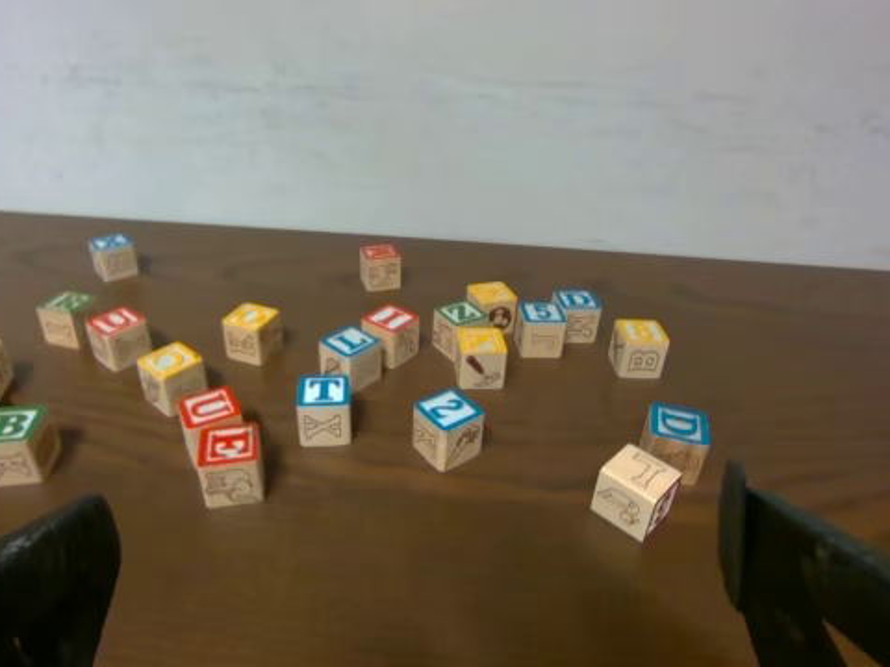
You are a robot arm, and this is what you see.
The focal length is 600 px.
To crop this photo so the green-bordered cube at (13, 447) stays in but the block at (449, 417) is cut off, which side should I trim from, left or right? right
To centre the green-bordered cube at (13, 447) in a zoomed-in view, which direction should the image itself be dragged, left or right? right
